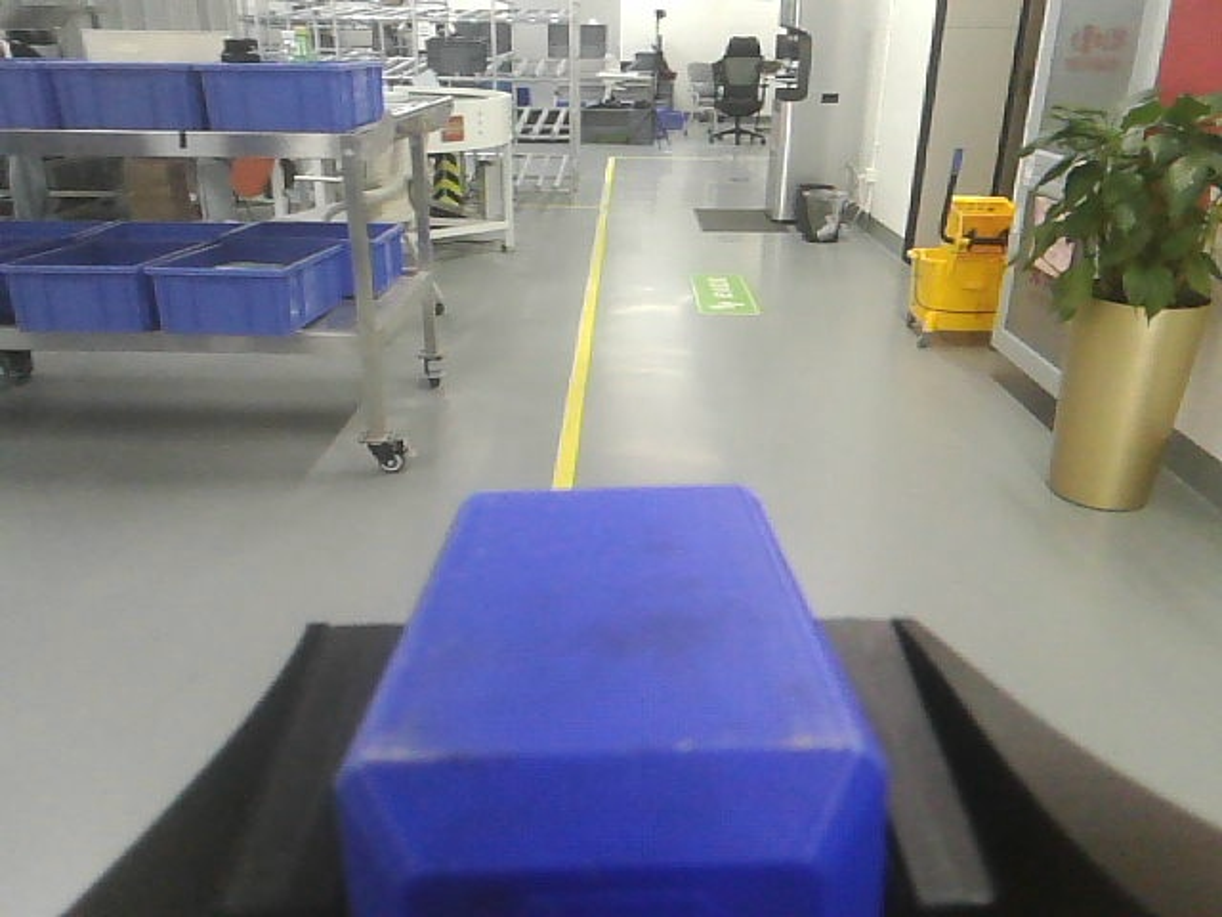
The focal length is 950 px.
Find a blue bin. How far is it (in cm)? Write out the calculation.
Pixel: (617, 726)
Endpoints: (371, 702), (856, 702)
Span in pixels = 856 − 371 = 485 px
True span ≈ 3.9 cm
Distance = focal length × true span / span in pixels = 950 × 3.9 / 485 = 7.6 cm
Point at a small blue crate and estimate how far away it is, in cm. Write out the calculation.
Pixel: (239, 285)
Endpoints: (153, 283), (340, 287)
Span in pixels = √((340 − 153)² + (287 − 283)²) = 187 px
True span ≈ 46.5 cm
Distance = focal length × true span / span in pixels = 950 × 46.5 / 187 = 236.2 cm
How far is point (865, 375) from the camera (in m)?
3.246
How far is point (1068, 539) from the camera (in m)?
2.212
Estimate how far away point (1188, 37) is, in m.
2.294
